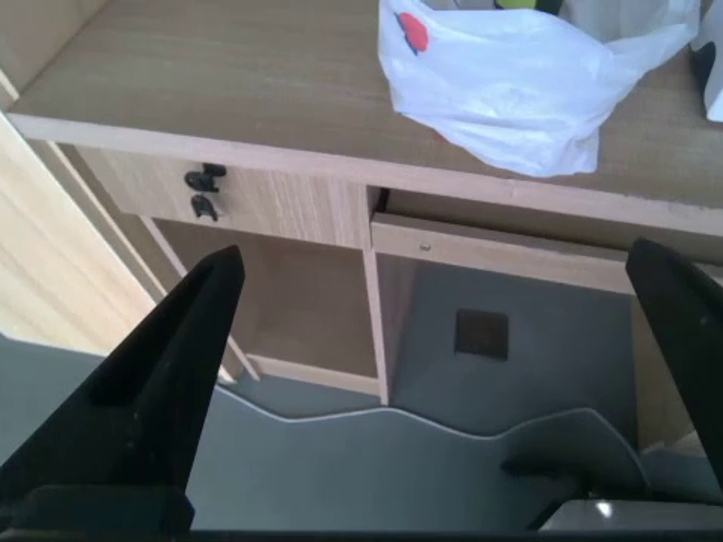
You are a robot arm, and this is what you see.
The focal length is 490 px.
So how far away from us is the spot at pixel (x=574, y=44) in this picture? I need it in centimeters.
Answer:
31.0 cm
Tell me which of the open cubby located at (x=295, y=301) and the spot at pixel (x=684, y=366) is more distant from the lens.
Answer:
the open cubby located at (x=295, y=301)
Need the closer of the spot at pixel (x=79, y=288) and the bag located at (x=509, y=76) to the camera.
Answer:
the bag located at (x=509, y=76)
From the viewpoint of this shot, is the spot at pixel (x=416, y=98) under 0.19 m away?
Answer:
no
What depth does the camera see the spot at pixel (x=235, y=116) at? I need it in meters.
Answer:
0.441 m
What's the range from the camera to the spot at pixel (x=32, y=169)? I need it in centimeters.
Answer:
53.8 cm
